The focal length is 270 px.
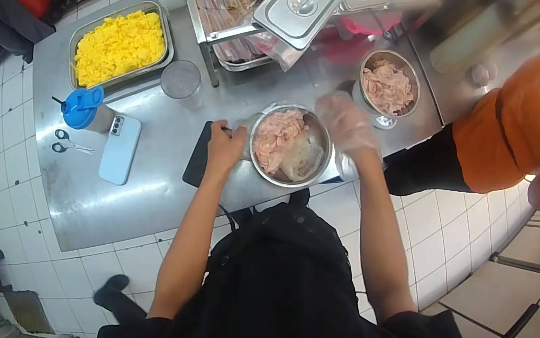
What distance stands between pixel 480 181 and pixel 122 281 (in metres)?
1.884

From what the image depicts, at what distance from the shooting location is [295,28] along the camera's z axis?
406mm

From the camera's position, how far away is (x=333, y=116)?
0.439 m

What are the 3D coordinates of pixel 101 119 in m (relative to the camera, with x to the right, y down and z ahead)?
(-0.430, -0.116, 0.570)

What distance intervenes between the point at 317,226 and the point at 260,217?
12.0 cm

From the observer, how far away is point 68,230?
0.566 meters

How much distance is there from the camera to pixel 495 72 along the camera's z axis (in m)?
0.673

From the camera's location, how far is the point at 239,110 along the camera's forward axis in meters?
0.690

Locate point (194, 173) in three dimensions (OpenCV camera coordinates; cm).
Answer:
(-17.3, 1.3, 59.3)

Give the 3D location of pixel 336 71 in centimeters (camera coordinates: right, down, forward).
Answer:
(20.1, -28.2, 73.2)

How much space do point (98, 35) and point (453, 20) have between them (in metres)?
1.056

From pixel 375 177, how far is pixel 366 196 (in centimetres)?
3.6

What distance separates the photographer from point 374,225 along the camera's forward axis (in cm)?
40.3

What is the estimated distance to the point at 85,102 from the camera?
44.7 centimetres

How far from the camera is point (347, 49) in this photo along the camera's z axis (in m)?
0.723

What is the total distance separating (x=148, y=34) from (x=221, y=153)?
0.386 m

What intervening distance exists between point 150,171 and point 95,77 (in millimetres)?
288

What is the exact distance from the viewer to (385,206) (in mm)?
407
